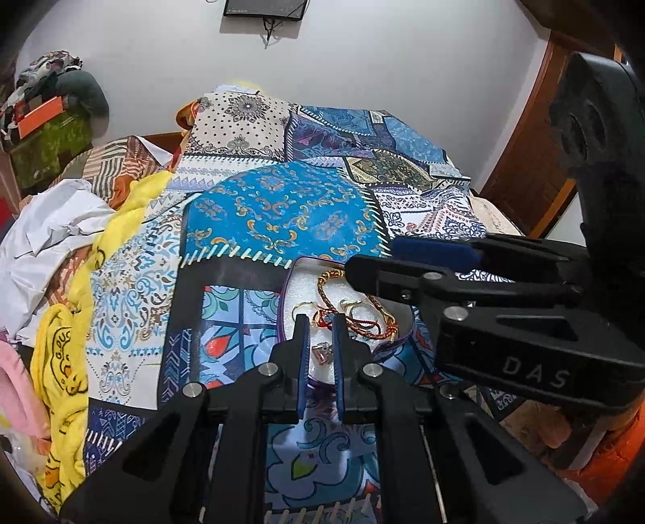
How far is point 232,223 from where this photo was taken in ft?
0.719

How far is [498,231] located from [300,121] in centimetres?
51.2

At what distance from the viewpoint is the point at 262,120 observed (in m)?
0.482

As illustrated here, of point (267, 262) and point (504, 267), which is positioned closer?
point (504, 267)

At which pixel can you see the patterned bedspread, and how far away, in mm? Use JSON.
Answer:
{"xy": [278, 210], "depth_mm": 268}

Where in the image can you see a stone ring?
(323, 352)

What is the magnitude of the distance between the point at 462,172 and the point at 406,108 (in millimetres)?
898

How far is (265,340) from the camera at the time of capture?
0.168m

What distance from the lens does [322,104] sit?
1.259m

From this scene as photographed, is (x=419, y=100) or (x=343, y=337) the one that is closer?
(x=343, y=337)

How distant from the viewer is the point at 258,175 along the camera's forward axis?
11.50 inches

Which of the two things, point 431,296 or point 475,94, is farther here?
point 475,94

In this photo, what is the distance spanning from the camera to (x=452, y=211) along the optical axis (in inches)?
11.72

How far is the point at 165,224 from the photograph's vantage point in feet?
0.678

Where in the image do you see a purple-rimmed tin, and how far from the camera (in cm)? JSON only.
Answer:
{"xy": [284, 300], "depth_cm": 16.2}

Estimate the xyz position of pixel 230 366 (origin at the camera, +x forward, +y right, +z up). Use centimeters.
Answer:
(14.6, -6.2, -7.1)

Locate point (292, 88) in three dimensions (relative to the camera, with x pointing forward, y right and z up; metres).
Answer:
(1.145, -0.171, 0.968)

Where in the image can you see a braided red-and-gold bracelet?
(321, 281)

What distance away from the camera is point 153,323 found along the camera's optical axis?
0.541 feet

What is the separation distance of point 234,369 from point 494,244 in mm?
175

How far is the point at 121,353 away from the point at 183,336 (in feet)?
0.274
